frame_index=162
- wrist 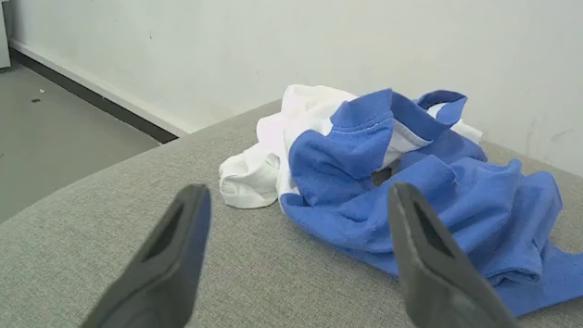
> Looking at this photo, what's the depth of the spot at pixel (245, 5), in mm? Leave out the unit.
878
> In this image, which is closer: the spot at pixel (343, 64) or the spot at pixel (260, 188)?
spot at pixel (260, 188)
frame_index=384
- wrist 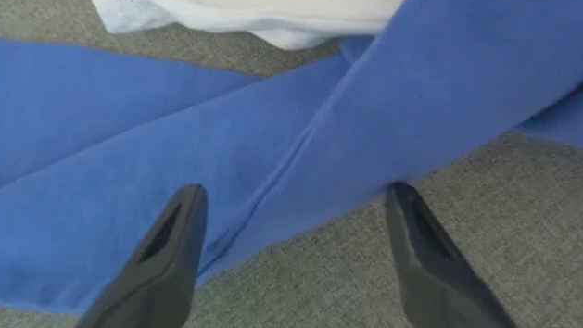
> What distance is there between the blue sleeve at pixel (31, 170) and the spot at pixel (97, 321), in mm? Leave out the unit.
112
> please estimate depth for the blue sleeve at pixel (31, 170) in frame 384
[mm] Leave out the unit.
163
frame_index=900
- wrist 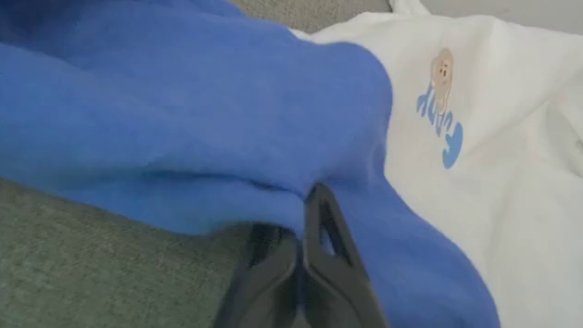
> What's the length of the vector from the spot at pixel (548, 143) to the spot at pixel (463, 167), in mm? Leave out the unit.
85
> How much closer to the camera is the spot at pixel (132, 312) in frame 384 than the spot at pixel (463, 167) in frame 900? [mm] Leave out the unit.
133
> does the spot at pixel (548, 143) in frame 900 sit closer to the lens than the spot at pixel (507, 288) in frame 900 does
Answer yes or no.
No
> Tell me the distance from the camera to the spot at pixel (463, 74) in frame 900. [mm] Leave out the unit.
210
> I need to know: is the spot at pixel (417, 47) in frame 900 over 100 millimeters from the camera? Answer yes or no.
Yes
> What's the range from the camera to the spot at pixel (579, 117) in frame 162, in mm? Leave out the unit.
594
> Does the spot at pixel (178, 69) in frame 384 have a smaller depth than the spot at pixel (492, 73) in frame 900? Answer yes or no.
Yes
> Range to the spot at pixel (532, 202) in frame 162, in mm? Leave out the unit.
289
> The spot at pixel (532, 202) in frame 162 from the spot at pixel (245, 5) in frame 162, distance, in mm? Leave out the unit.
721
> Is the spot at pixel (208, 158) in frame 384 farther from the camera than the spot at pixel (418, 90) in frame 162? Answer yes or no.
No
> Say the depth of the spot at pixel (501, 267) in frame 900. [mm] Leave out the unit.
194
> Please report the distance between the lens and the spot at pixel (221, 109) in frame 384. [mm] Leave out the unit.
149
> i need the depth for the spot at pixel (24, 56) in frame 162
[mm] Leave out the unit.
1555
